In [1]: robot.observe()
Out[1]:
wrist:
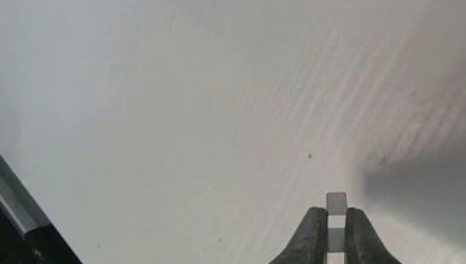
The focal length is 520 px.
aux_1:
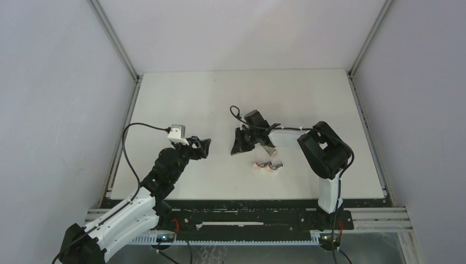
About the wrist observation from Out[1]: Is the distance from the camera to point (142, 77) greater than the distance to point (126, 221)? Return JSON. {"result": false}
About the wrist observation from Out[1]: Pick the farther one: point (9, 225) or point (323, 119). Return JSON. {"result": "point (9, 225)"}
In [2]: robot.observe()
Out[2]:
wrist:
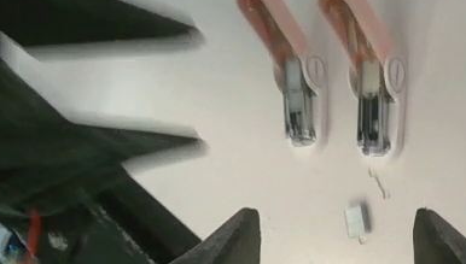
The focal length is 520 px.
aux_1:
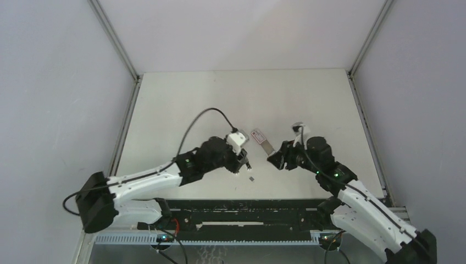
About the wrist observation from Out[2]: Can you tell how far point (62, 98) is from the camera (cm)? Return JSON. {"result_cm": 56.3}
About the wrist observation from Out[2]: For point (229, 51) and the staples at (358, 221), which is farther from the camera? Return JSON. {"result": "point (229, 51)"}
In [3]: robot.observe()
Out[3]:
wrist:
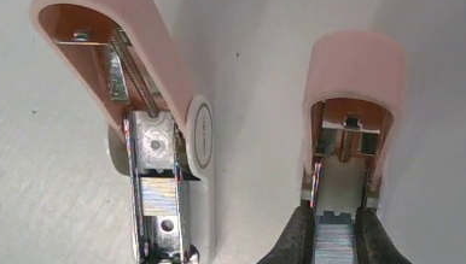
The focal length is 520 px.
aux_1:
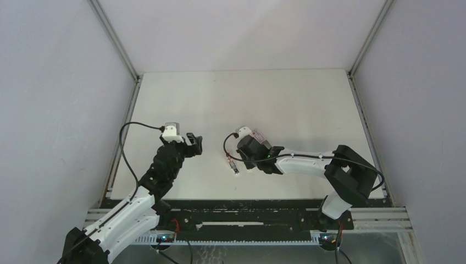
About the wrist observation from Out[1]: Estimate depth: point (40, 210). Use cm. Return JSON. {"result_cm": 37.3}
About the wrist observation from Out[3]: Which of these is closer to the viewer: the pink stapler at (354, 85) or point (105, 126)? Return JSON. {"result": "pink stapler at (354, 85)"}
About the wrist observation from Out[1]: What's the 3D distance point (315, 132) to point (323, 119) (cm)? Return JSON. {"result_cm": 0.5}
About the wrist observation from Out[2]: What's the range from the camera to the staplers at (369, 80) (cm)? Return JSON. {"result_cm": 29.1}
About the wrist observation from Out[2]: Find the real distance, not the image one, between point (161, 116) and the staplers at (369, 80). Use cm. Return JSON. {"result_cm": 21.0}
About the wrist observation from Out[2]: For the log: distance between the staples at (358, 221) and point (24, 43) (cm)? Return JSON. {"result_cm": 19.2}
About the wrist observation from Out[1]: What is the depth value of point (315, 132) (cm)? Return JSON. {"result_cm": 16.4}
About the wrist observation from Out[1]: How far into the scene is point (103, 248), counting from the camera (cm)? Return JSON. {"result_cm": 31.2}
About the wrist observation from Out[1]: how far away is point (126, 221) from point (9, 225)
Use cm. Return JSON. {"result_cm": 15.0}
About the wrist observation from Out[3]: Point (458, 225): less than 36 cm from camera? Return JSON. {"result": true}
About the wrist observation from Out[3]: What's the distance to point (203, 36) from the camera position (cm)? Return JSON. {"result_cm": 18.0}
